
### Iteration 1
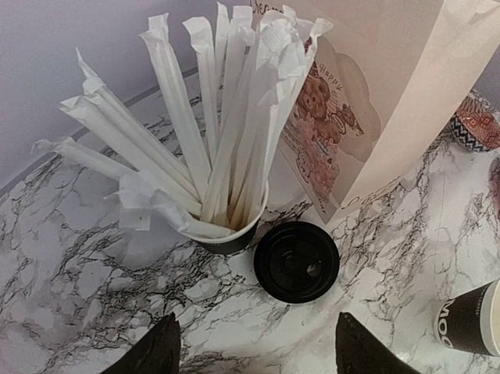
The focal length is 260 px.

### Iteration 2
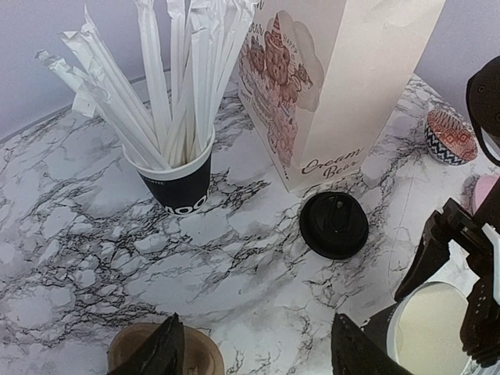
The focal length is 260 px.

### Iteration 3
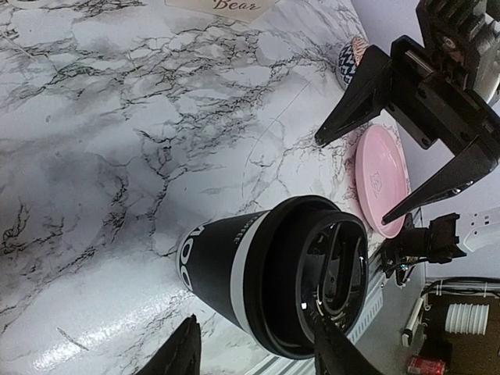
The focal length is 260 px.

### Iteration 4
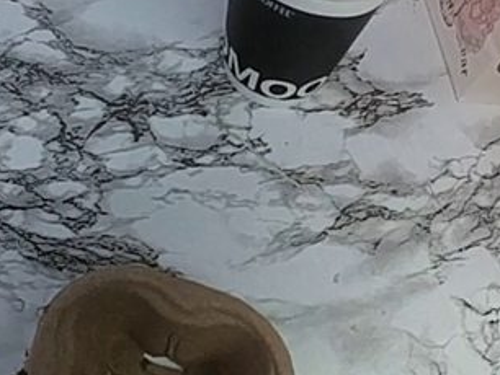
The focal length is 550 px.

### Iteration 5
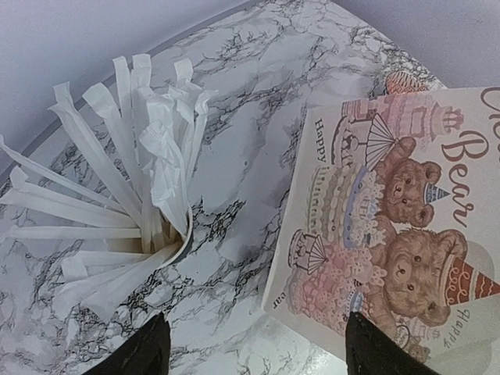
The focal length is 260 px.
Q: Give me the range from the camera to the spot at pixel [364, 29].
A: It's about 0.523 m away.
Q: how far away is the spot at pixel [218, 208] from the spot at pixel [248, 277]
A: 0.098 m or so.
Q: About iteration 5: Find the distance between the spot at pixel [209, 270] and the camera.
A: 0.316 m or so.
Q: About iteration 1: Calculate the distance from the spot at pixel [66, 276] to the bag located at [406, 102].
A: 0.403 m
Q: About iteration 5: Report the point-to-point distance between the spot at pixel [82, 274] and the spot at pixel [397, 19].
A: Roughly 0.795 m in a straight line.
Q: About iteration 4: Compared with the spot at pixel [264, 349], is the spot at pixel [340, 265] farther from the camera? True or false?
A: True
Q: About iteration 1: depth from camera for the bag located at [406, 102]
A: Somewhere near 0.135 m.
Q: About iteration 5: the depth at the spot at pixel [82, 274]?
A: Somewhere near 0.118 m.
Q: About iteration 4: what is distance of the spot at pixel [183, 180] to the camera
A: 0.293 m, roughly.
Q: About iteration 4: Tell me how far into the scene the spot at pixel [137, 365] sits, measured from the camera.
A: The depth is 0.245 m.
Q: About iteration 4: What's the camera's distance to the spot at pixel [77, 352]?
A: It's roughly 0.209 m from the lens.
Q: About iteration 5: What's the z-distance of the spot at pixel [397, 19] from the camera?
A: Looks like 0.523 m.
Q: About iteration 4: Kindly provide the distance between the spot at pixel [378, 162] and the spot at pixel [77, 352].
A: I get 0.202 m.
